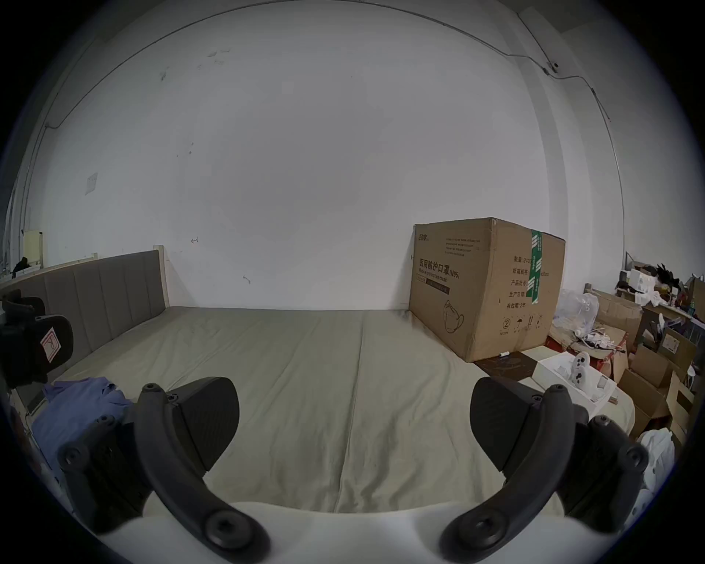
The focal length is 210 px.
Depth to the spot at x=224, y=250, please. Reply in plain English.
Answer:
I'd estimate 99.5 centimeters.
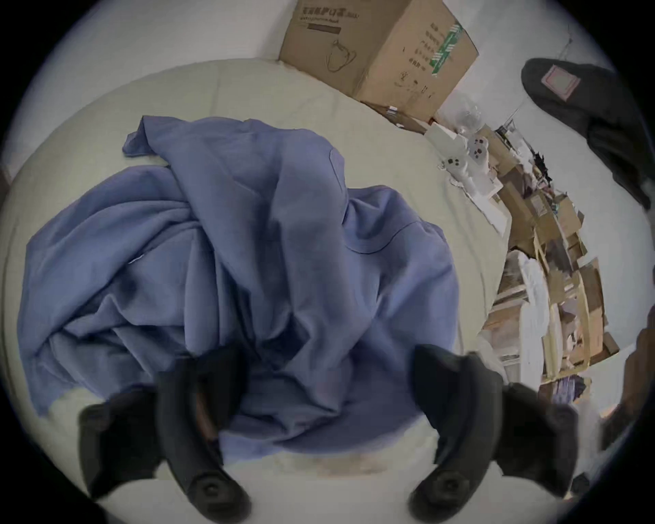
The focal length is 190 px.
Depth to the spot at x=212, y=194, please. Reply in plain English.
Answer:
I'd estimate 10.4 centimeters.
